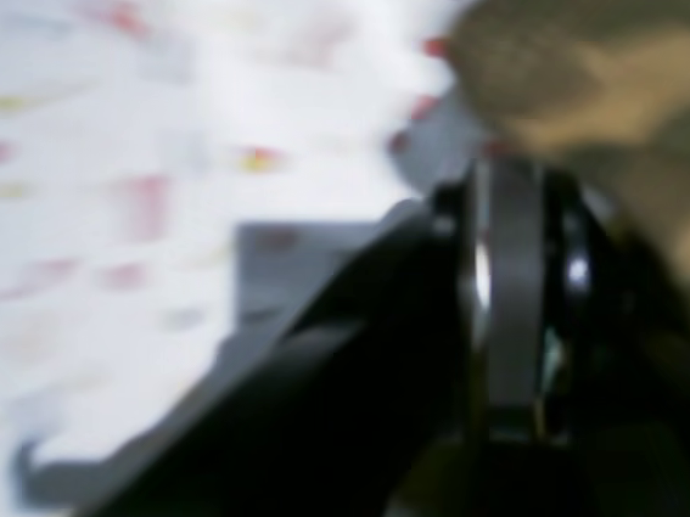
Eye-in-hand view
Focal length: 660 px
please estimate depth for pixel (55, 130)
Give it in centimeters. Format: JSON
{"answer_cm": 21.2}

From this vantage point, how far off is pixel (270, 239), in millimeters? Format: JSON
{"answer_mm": 191}

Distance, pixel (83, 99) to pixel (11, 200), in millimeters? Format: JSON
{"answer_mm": 34}

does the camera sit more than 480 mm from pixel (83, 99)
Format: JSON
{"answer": false}

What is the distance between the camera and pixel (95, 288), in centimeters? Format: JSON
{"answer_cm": 20.2}

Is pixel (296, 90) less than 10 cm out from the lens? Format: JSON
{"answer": false}

